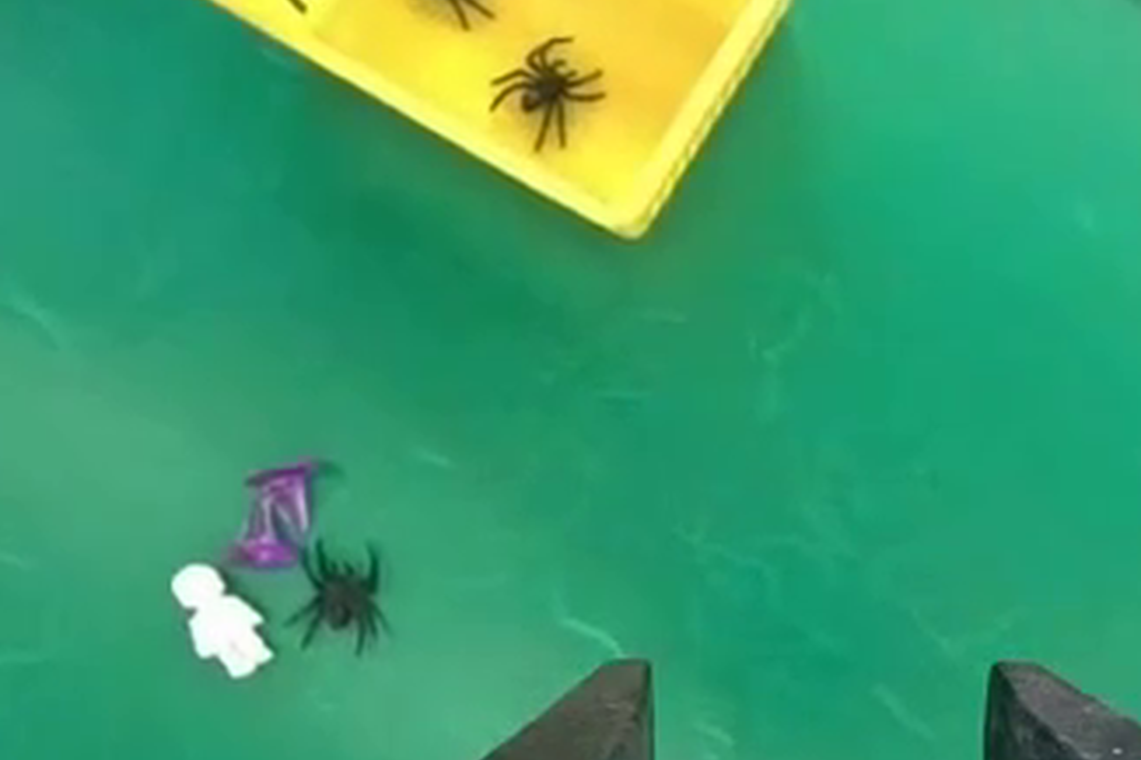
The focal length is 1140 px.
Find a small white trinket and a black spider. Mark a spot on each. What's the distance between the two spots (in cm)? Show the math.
Small white trinket: pixel (229, 621), depth ≈ 32.9 cm
Black spider: pixel (547, 82), depth ≈ 33.9 cm
Offset across the image ≈ 18.4 cm
Depth offset = 33.9 - 32.9 = 1.0 cm
Distance = sqrt(offset across the image^2 + depth offset^2) = sqrt(18.4^2 + 1.0^2) = 18.4 cm
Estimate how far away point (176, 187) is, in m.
0.348
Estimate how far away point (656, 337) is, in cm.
33.3
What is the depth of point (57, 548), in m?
0.339
